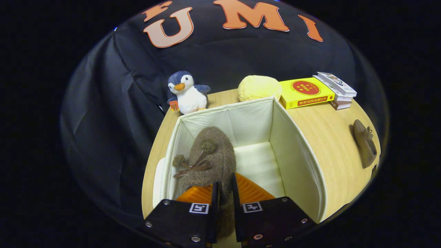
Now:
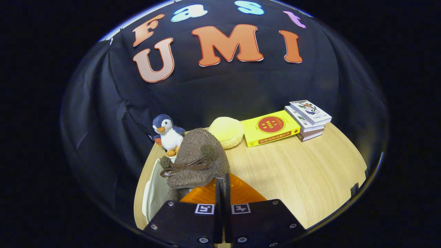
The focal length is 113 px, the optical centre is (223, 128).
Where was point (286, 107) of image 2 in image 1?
[314, 76]
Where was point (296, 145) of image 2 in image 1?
[331, 113]
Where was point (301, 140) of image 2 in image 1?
[336, 108]
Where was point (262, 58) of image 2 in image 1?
[288, 29]
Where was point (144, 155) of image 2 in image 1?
[154, 130]
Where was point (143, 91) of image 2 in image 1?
[153, 59]
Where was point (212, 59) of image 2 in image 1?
[237, 23]
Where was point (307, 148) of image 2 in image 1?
[341, 117]
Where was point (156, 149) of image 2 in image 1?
[171, 116]
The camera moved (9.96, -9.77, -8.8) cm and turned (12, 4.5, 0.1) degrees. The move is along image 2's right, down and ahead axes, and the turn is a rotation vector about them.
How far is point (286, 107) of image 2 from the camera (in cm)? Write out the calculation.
Match in image 1: (314, 76)
Lens distortion: too large to triangulate
Depth ≈ 63.0 cm
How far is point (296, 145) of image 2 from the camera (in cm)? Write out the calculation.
Match in image 1: (331, 113)
Lens distortion: too large to triangulate
Depth ≈ 44.5 cm
